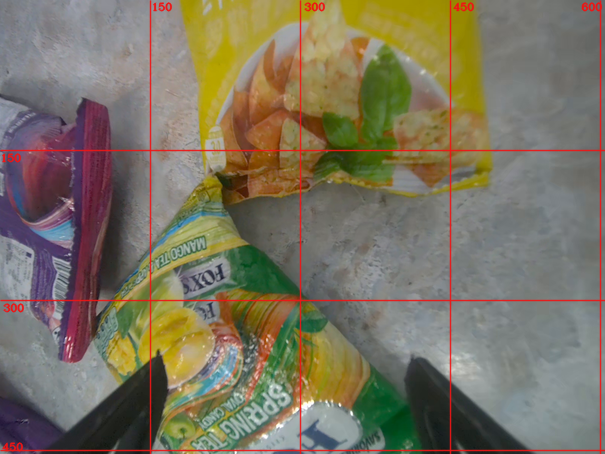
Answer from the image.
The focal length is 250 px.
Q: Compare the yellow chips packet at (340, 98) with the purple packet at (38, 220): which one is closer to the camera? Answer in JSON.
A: {"estimate": "yellow chips packet"}
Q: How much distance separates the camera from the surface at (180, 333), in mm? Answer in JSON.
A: {"estimate_mm": 116}
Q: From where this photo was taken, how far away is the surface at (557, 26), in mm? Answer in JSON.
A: {"estimate_mm": 104}
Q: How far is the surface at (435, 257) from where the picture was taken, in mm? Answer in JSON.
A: {"estimate_mm": 120}
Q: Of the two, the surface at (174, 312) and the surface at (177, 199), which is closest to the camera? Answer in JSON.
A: {"estimate": "surface at (174, 312)"}
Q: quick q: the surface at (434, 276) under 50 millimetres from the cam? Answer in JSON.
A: {"estimate": false}
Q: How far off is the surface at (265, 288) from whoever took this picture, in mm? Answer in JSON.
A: {"estimate_mm": 112}
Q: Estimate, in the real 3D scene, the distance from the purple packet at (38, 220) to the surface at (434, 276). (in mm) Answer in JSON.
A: {"estimate_mm": 203}
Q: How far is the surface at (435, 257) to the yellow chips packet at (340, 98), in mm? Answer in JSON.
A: {"estimate_mm": 79}
